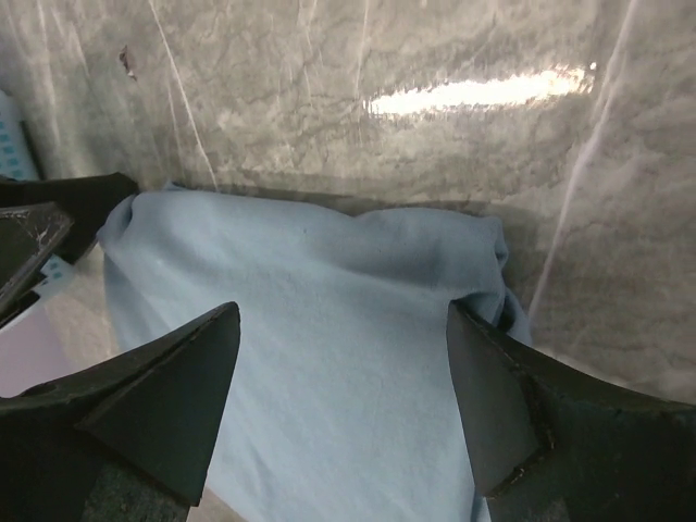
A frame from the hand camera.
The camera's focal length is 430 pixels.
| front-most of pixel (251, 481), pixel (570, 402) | pixel (570, 402) |
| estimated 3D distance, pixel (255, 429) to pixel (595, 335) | 19.0cm |
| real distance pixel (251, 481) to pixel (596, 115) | 26.8cm |
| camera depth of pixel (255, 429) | 24.5cm |
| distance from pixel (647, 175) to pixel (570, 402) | 7.2cm |
